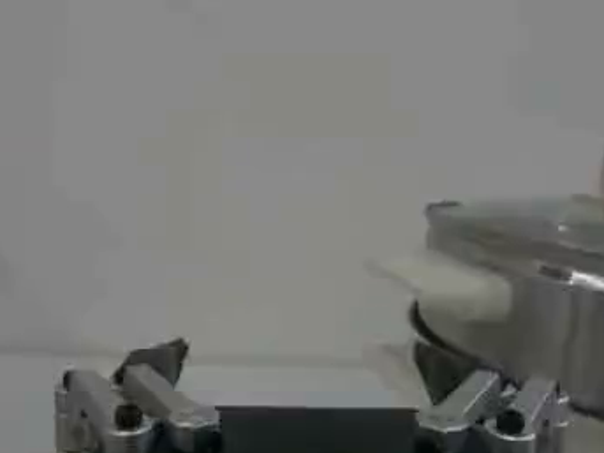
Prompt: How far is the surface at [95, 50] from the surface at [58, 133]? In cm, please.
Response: 9.4 cm

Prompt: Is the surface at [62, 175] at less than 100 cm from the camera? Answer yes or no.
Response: yes

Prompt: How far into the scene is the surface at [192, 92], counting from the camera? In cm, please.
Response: 60.2 cm

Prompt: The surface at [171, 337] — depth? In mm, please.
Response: 650 mm

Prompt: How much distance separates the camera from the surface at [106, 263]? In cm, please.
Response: 62.4 cm

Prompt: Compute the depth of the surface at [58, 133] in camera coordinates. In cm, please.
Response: 59.0 cm

